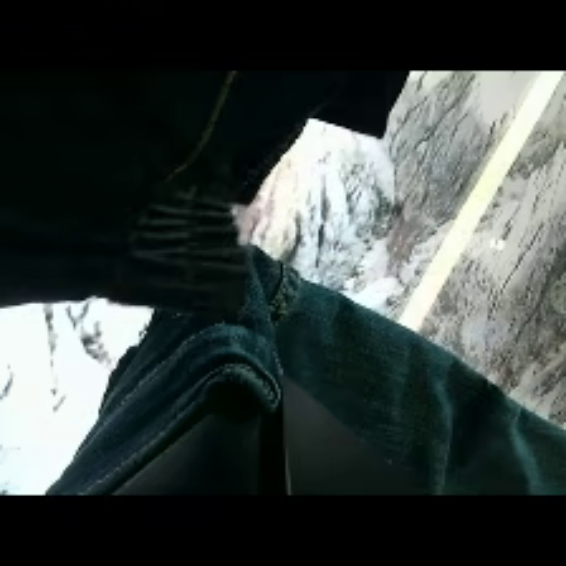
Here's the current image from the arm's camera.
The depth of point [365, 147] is 32 cm.
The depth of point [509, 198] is 40 cm.
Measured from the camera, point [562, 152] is 42 cm away.
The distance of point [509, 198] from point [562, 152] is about 6 cm.
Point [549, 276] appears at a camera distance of 44 cm.
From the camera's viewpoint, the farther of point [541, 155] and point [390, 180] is point [541, 155].
